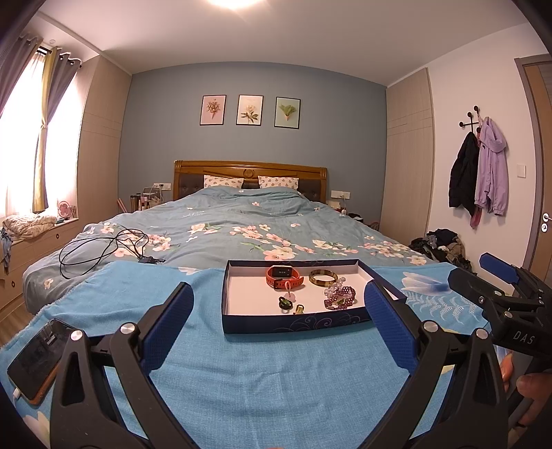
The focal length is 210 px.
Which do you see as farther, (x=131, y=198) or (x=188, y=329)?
(x=131, y=198)

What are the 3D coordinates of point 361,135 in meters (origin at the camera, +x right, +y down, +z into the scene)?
(1.075, -1.129, 2.449)

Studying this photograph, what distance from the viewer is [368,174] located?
8.413ft

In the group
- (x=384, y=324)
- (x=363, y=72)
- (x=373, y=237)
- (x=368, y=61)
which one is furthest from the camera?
(x=363, y=72)

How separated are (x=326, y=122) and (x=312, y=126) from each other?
19.9 centimetres

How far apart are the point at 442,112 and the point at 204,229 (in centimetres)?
231.5

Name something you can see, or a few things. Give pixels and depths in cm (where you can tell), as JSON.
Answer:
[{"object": "green pendant", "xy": [286, 303], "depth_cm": 32.5}, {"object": "black cable", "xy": [100, 250]}, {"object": "orange smartwatch", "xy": [284, 276]}, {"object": "purple bead bracelet", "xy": [340, 297]}, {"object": "gold-green bangle", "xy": [322, 277]}, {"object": "phone", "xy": [35, 362]}]

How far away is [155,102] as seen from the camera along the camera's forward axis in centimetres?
210.6

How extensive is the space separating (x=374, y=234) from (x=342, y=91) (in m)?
2.104

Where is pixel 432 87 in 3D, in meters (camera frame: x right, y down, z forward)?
(1.644, -1.445, 1.461)

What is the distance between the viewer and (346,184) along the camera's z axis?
2.568 meters

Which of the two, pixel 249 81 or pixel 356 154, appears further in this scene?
pixel 356 154

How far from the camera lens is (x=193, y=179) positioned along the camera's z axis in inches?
89.67

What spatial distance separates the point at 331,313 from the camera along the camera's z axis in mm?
270

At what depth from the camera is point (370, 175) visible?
2.571 meters

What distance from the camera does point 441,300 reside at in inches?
12.74

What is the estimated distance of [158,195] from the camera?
235.0cm

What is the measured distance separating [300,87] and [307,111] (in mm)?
352
